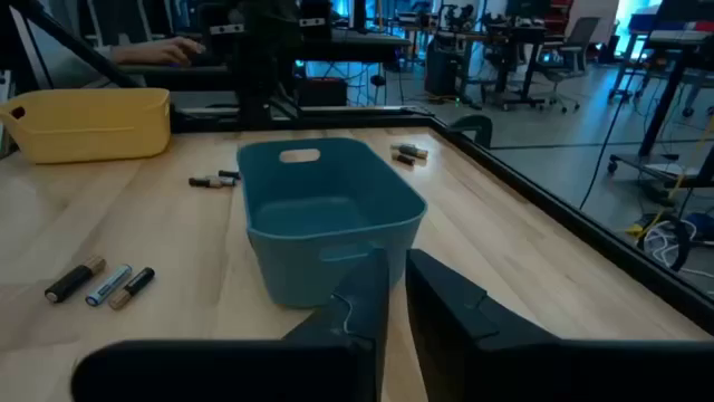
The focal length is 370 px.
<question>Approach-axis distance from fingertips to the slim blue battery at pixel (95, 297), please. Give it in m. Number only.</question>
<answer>0.144</answer>
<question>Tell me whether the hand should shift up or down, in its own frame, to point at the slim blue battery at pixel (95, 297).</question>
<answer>down</answer>
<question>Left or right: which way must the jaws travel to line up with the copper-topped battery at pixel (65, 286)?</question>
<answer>left</answer>
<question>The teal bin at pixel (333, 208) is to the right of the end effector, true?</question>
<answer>nope</answer>
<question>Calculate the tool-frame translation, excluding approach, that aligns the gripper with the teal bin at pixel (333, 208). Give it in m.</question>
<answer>0.044 left, 0.104 down</answer>
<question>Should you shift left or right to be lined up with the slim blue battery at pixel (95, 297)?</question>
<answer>left</answer>
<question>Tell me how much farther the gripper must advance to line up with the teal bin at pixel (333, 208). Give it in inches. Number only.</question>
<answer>12.2</answer>
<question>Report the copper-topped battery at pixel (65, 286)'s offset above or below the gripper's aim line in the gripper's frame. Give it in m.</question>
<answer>0.110 down</answer>
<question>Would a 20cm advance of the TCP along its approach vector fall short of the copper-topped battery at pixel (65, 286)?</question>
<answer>nope</answer>
